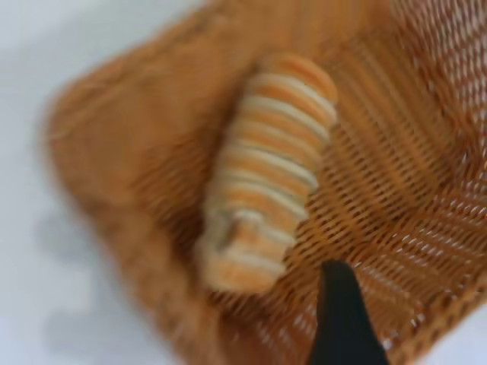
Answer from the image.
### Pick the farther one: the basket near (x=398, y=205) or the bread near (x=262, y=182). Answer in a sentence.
As for the basket near (x=398, y=205) and the bread near (x=262, y=182), the farther away is the basket.

